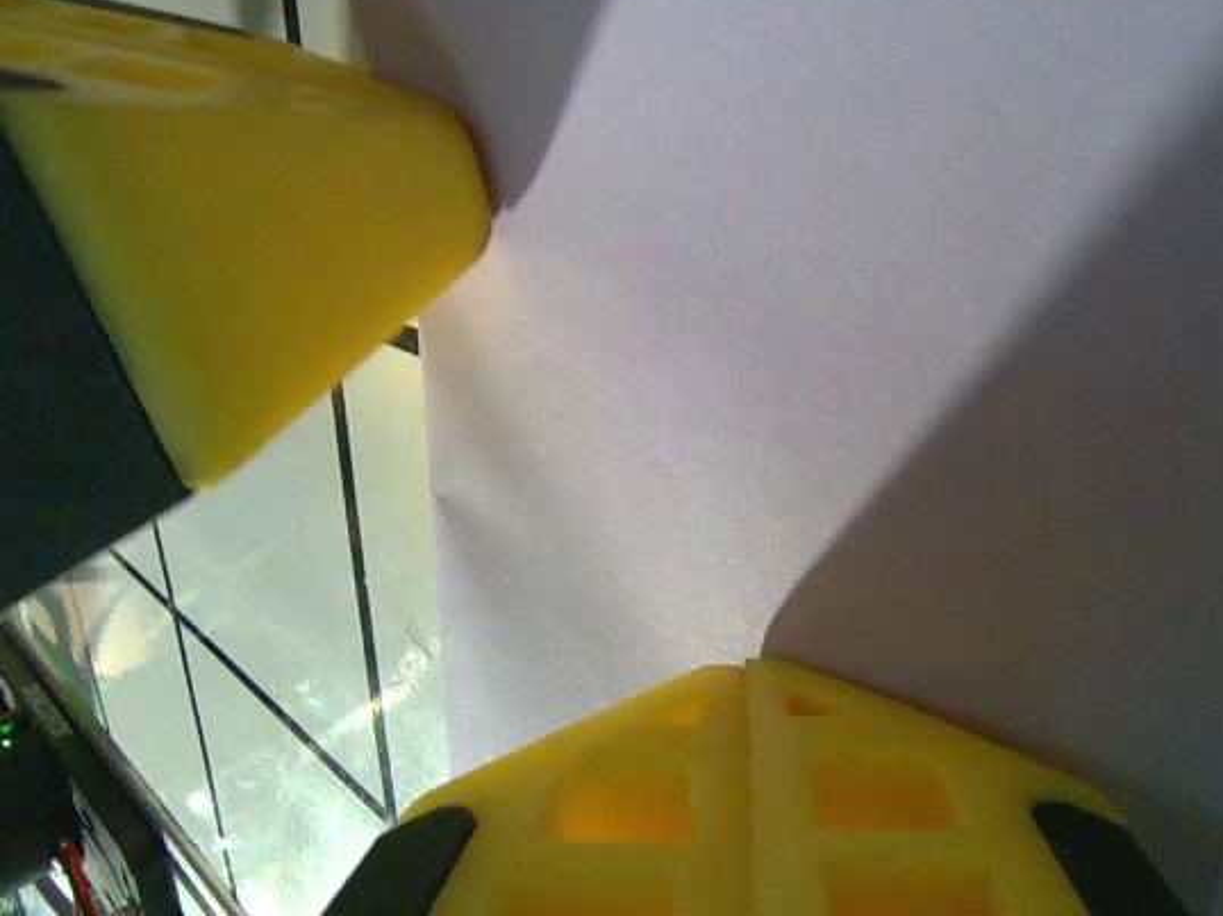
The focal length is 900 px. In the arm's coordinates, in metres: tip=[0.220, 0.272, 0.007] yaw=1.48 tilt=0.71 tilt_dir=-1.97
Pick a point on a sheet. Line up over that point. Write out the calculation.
Sheet: pixel (908, 232)
Spot straight below the gripper: (755, 704)
Gap right in the image ≈ 0.018 m
Gap up in the image ≈ 0.050 m
Image right, in the arm's axes = (cos(yaw), sin(yaw)) = (cos(1.48), sin(1.48)) = (0.091, 0.996)
Image up, in the arm's axes = (-sin(yaw), cos(yaw)) = (-0.996, 0.091)
Move = gap right × image right + gap up × image up = 0.018 × (0.091, 0.996) + 0.050 × (-0.996, 0.091) = (-0.048, 0.022) m
New position = tip + move = (0.220, 0.272) + (-0.048, 0.022) = (0.172, 0.294) m
Distance to move = √((-0.048)² + 0.022²) = 0.053 m
Lined up before the move (within 0.02 m)? 0.053 ≥ 0.02, so no
